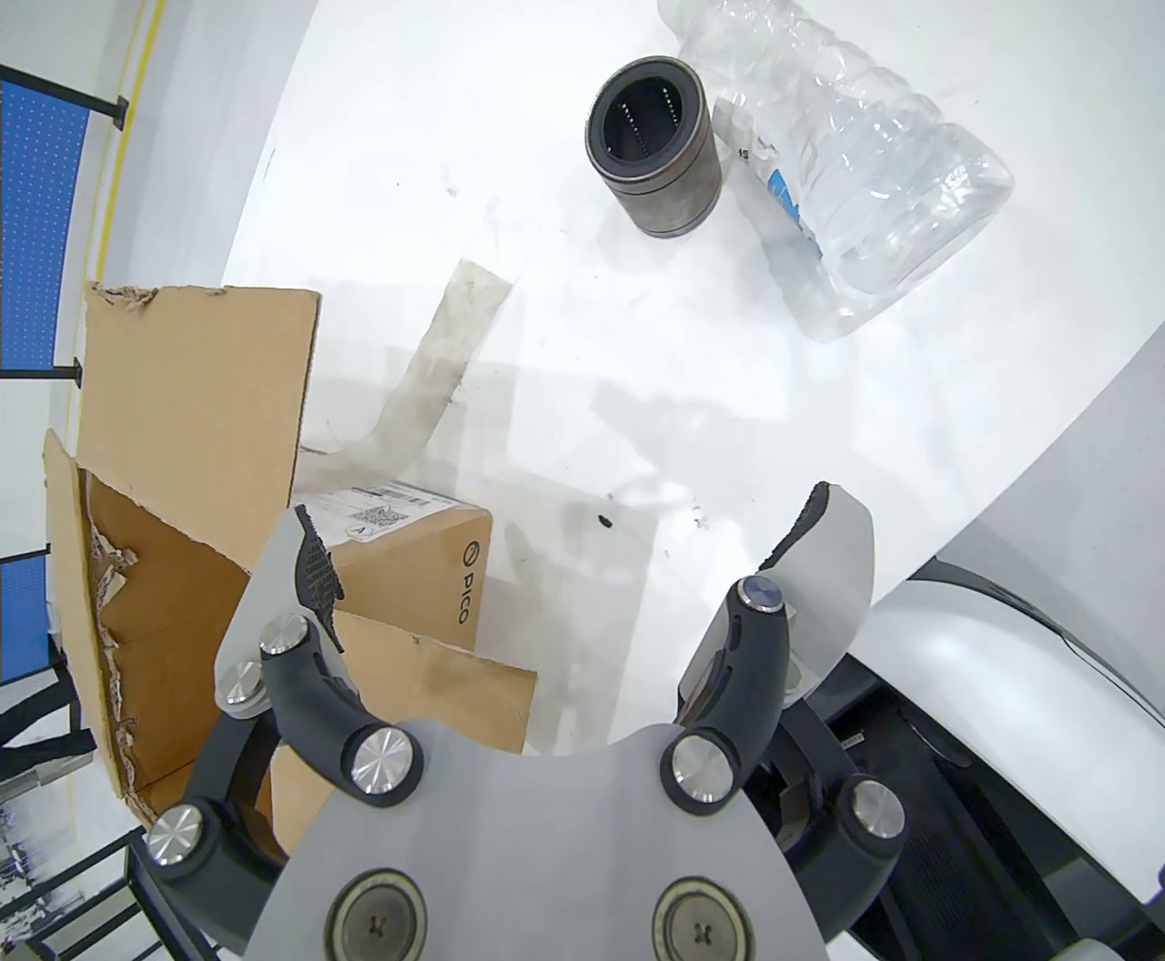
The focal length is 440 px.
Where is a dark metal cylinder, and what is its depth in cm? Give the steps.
Pixel: (649, 125)
Edge pixels: (591, 161), (712, 136)
Size in the image = √((712 - 591)² + (161 - 136)²) = 124 px
Physical size ≈ 5.4 cm
Depth = focal length · physical size / size in the image = 440 · 5.4 / 124 = 19.2 cm
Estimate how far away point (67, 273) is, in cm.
205.2
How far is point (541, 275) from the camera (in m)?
0.284
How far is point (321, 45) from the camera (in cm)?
35.3
